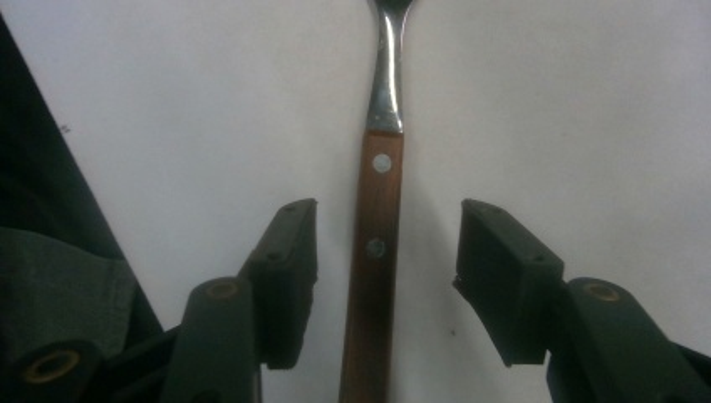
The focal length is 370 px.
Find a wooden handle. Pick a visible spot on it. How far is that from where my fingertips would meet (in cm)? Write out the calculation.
Where the fingertips would meet: pixel (383, 223), depth ~ 11.2 cm
Wooden handle: pixel (371, 293), depth ~ 12.1 cm
Ahead = object depth - fingertip depth = 12.1 - 11.2 = 0.9 cm
Right of the fingertips ~ -0.3 cm
Down from the fingertips ~ 2.4 cm
Total distance = sqrt(ahead**2 + right**2 + down**2) = sqrt(0.9**2 + (-0.3)**2 + 2.4**2) = 2.6 cm
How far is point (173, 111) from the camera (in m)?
0.126
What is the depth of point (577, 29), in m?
0.123
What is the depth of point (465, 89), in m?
0.124
